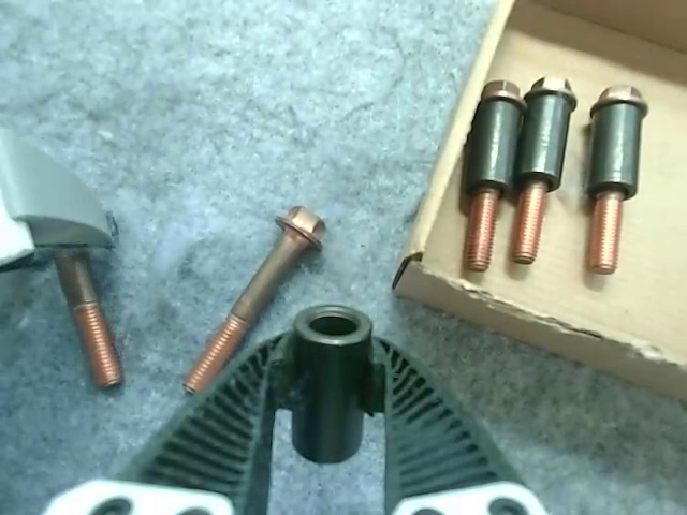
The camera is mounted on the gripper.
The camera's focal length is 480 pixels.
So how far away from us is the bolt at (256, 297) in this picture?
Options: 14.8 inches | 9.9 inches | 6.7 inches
6.7 inches
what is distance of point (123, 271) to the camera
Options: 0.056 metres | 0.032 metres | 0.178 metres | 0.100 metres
0.178 metres
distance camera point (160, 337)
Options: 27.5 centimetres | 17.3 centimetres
17.3 centimetres
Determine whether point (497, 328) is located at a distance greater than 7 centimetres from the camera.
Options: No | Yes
Yes
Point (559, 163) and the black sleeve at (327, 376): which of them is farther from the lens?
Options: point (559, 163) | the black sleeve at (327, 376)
point (559, 163)
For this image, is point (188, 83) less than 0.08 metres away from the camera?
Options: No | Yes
No
